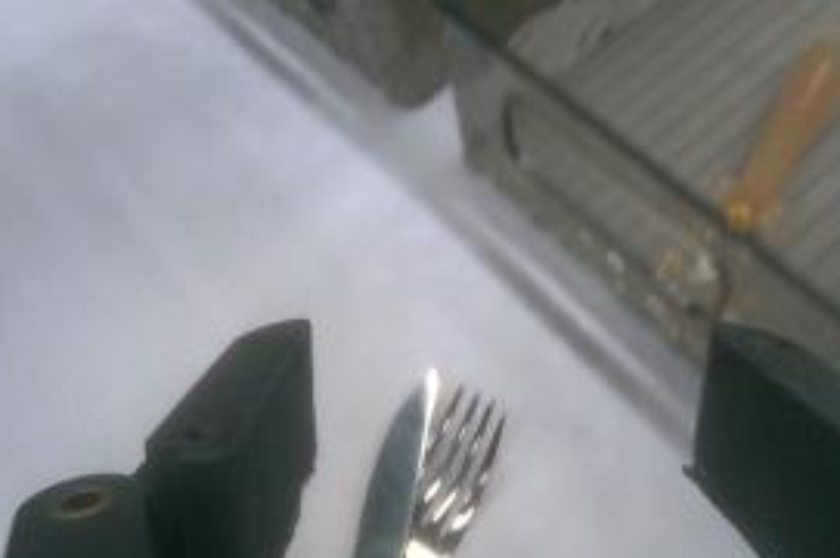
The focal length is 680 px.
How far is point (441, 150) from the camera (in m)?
0.263
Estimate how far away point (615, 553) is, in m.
0.197
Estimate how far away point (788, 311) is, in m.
0.150
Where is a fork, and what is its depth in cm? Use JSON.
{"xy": [463, 444], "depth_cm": 21.5}
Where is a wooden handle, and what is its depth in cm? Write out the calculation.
Position in the image: (813, 91)
Opposite edges: (765, 122), (809, 144)
Size in pixels = √((809 - 765)² + (144 - 122)²) = 49 px
Physical size ≈ 1.7 cm
Distance from the camera = focal length · physical size / size in pixels = 680 · 1.7 / 49 = 23.6 cm
